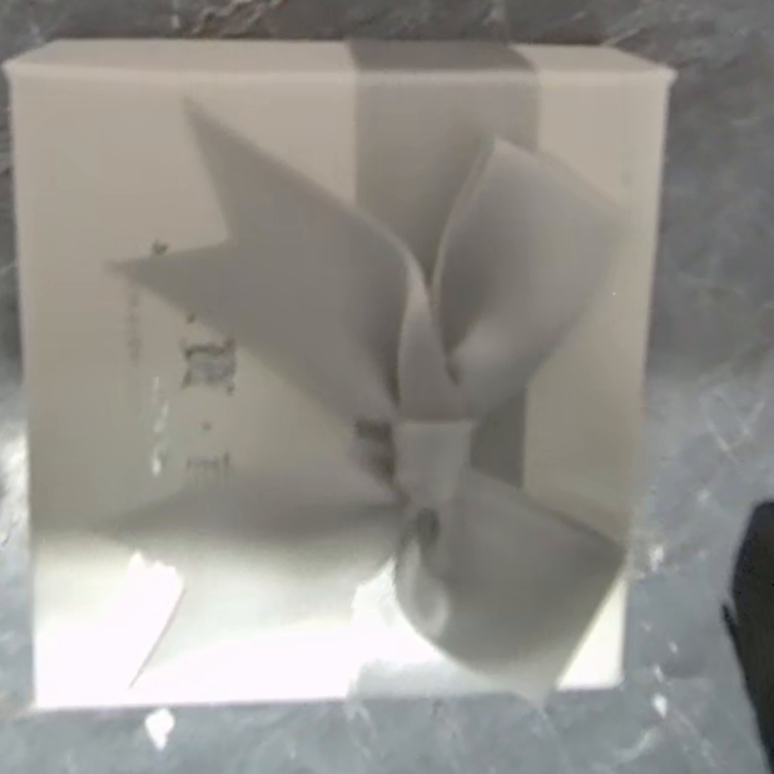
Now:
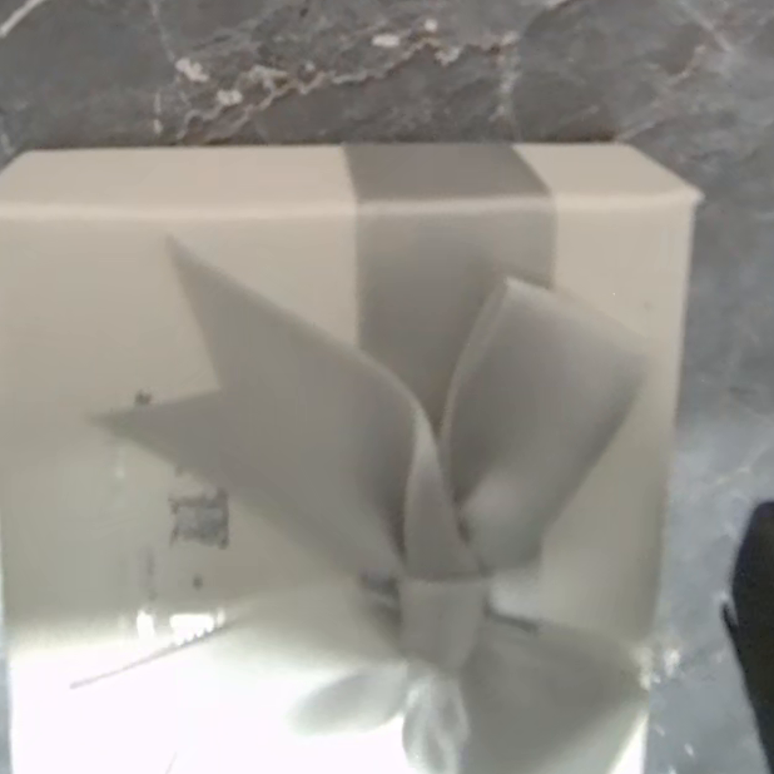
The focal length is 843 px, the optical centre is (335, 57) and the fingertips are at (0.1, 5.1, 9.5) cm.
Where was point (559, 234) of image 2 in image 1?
[543, 106]
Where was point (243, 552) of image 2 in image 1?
[248, 398]
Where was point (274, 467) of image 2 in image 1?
[278, 315]
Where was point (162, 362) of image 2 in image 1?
[177, 216]
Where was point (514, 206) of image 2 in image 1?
[501, 78]
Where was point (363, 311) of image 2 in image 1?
[362, 171]
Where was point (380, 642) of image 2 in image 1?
[374, 485]
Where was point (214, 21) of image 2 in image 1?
out of view
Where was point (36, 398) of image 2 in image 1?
[62, 251]
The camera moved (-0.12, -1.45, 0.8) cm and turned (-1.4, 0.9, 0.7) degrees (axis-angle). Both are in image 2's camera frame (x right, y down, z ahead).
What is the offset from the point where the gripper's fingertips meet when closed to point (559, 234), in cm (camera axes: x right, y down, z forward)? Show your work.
Match in image 1: (543, 106)
Lens distortion: small
With the camera's turn undone = (543, 106) rotated by (1.4, -0.9, -0.7) degrees = (529, 83)
Parallax in y = 83 − 234 = -151 px
Pixels from centre = 83 − 57 = 26 px
Depth = (focal length × move down − pixels from centre × move ahead) ÷ parallax = (843 × (-1.45) − 26 × 0.8) ÷ (-151) = (-1222.35 − 20.8) ÷ (-151) = -1243.15 ÷ (-151) = 8.2 cm
Right of the camera = (x − centre x) × depth ÷ focal length = (559 − 335) × 8.2 ÷ 843 = 2.2 cm
Down from the camera = (y − centre y) × depth ÷ focal length = (234 − 57) × 8.2 ÷ 843 = 1.7 cm
Offset = (right, down, depth) − fingertips = (2.2, 1.7, 8.2) − (0.1, 5.1, 9.5) = (2.1, -3.4, -1.3) cm
Would closing now pinch that exact spot? no
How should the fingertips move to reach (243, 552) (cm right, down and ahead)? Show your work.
Match in image 1: (248, 398)
Lens distortion: small
With the camera's turn undone = (248, 398) rotated by (1.4, -0.9, -0.7) degrees = (240, 376)
Parallax in y = 376 − 552 = -176 px
Pixels from centre = 376 − 57 = 319 px
Depth = (focal length × move down − pixels from centre × move ahead) ÷ parallax = (843 × (-1.45) − 319 × 0.8) ÷ (-176) = (-1222.35 − 255.2) ÷ (-176) = -1477.55 ÷ (-176) = 8.4 cm
Right of the camera ≈ -0.9 cm
Down from the camera ≈ 4.6 cm
Offset = (right, down, depth) − fingertips = (-0.9, 4.6, 8.4) − (0.1, 5.1, 9.5) = (-1.0, -0.5, -1.1) cm
Would closing now pinch that exact spot? yes
